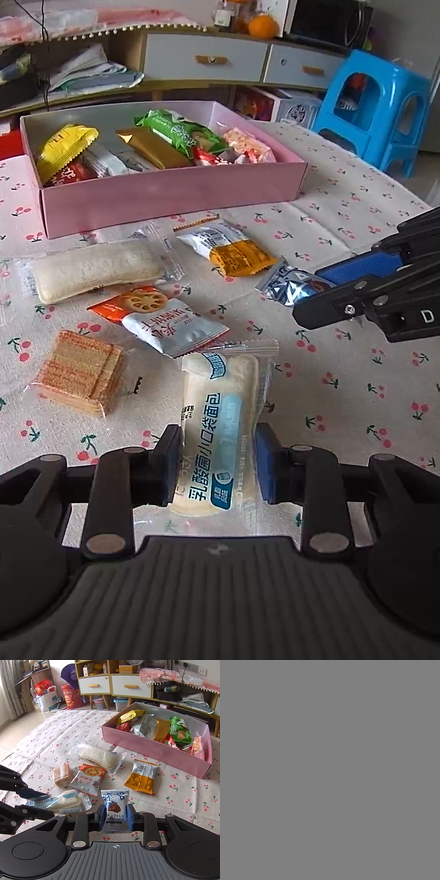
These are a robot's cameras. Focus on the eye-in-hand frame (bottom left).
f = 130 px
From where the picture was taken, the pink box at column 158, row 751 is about 24.2 centimeters away.
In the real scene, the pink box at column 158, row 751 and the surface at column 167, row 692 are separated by 87.3 centimeters, point to point.
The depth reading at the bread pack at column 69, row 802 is 17.5 centimeters.
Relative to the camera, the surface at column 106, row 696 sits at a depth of 115.0 centimeters.
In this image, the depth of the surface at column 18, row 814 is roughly 11.1 centimeters.
